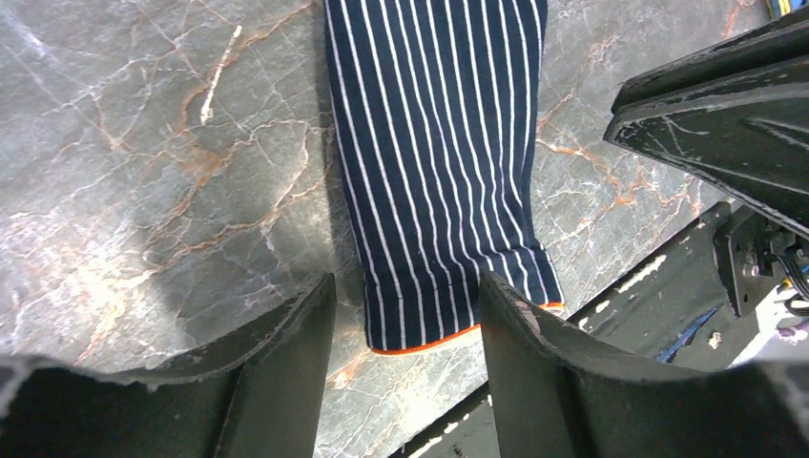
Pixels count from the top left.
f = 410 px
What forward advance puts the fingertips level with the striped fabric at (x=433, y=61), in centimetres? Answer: around 7.1 centimetres
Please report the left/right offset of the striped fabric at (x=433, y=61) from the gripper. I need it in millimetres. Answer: 11 millimetres right
